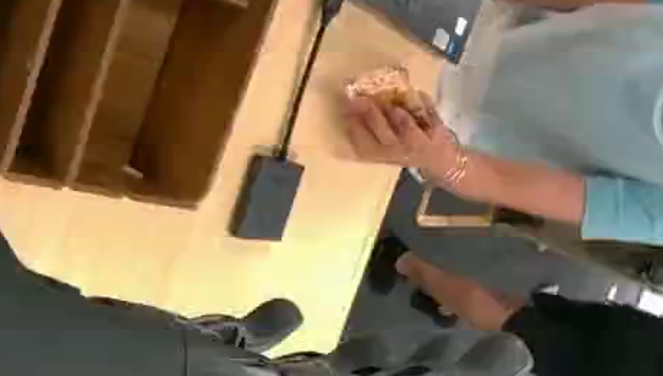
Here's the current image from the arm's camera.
Taking depth into account, pixel (46,214) and pixel (353,68) are 28.2 cm apart.
The depth of pixel (383,113) is 56.3 cm.
Looking through the camera, pixel (662,206) is about 80.0 cm away.
The distance between the lens and pixel (246,167) is 50.3 cm.
